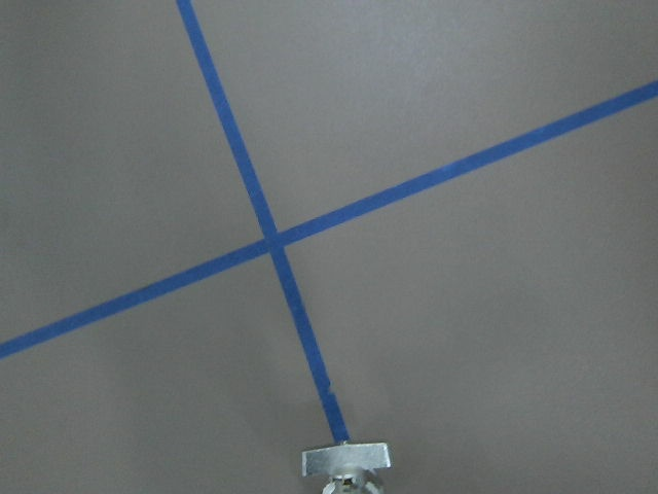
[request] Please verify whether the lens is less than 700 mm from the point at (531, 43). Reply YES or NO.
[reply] YES.
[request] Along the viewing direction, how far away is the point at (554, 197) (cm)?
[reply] It's about 31 cm away.
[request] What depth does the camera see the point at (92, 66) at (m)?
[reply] About 0.35 m.
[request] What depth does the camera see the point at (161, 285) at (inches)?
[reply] I'd say 13 in.
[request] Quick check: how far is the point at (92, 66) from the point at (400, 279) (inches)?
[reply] My estimate is 11 in.
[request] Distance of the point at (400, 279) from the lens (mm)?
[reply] Depth: 311 mm.
